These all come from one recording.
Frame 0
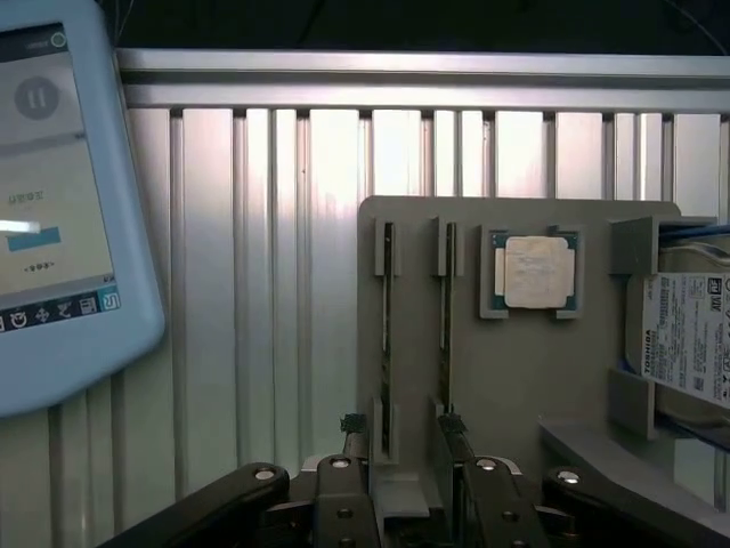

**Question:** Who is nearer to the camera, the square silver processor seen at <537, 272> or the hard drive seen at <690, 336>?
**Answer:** hard drive

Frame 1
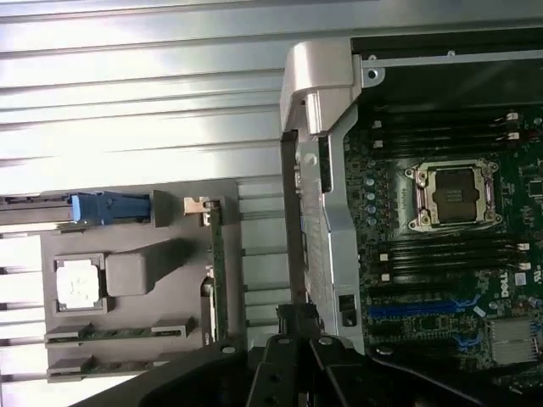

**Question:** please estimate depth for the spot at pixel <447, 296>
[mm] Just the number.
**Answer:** 356

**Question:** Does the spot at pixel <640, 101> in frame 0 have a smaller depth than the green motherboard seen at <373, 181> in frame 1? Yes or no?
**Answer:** yes

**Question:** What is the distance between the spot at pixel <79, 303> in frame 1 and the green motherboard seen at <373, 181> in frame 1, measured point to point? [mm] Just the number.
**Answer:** 337

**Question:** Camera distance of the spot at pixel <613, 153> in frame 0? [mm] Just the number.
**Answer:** 294

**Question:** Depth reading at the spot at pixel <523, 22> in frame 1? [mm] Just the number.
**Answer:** 367

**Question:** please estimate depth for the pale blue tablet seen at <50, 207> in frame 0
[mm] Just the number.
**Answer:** 250

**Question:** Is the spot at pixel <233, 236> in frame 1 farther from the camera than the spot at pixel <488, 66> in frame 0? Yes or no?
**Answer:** yes

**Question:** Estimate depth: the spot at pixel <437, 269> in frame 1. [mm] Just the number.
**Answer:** 356

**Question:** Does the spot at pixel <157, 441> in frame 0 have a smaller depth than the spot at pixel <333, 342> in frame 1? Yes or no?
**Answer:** no

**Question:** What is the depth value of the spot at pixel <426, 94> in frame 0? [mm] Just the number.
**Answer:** 289

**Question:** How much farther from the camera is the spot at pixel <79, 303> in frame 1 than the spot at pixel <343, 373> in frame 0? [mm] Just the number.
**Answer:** 62

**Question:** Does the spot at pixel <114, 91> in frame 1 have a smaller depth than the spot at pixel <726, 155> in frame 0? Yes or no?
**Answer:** no

